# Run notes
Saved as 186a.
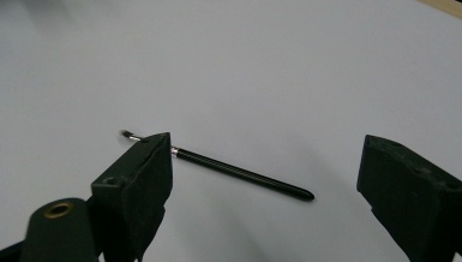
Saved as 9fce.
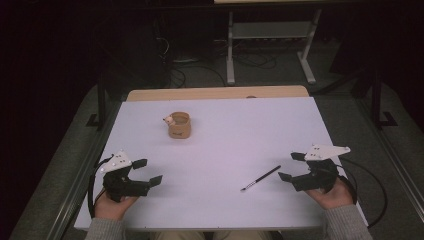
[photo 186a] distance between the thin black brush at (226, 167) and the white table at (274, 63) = 13 cm
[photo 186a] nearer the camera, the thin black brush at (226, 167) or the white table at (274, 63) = The thin black brush
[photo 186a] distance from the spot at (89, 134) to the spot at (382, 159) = 21 cm
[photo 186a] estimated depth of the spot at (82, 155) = 20 cm
